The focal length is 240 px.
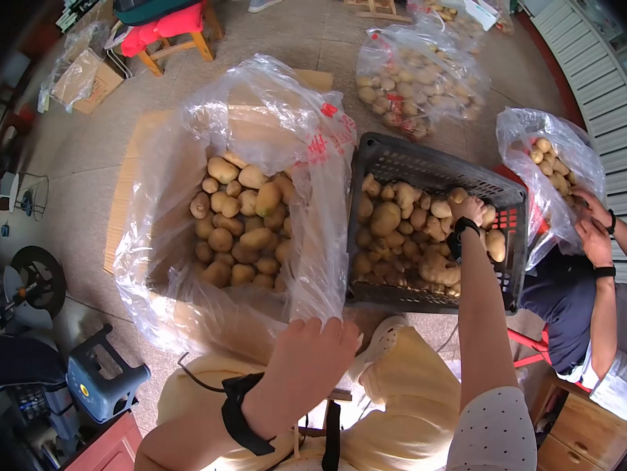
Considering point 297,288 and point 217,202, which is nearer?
point 297,288

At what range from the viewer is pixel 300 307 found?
37.6 centimetres

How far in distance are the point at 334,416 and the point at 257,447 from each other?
0.370m

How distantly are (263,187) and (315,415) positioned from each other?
2.517 feet

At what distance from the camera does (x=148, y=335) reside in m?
0.391

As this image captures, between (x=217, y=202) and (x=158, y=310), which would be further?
(x=217, y=202)

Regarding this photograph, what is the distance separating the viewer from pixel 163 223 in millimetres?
418

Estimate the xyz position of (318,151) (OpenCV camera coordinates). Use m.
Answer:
(0.007, -0.133, 0.371)

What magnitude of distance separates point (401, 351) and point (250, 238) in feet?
1.392

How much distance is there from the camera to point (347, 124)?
1.181ft

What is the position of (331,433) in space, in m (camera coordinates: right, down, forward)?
(0.032, 0.417, 0.383)

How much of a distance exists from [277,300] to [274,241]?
0.176m

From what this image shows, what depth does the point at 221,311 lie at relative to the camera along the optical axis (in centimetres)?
36.4

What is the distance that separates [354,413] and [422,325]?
38.6 centimetres

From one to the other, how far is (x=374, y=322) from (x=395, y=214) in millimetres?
333

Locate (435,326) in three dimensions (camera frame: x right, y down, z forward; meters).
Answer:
(0.413, 0.306, 0.706)

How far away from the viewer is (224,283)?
0.523 metres

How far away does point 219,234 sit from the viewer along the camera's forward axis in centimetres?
50.5

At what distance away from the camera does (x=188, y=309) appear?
14.43 inches

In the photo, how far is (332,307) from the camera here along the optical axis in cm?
37.4
